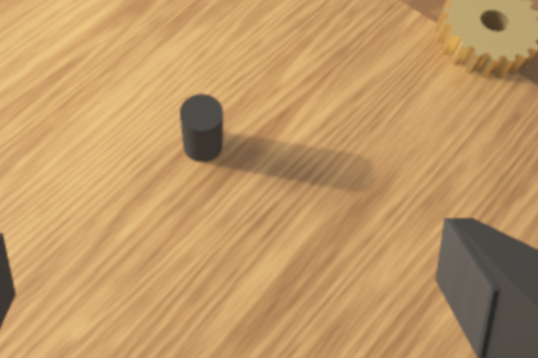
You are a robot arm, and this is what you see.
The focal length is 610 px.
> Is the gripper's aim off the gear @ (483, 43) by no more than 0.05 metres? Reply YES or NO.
NO.
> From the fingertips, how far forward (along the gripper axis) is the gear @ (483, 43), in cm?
14.9 centimetres.
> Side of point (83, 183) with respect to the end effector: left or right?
Left.
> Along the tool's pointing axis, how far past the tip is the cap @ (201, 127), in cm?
10.1 centimetres.
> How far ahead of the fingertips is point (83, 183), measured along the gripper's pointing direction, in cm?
10.8 centimetres.
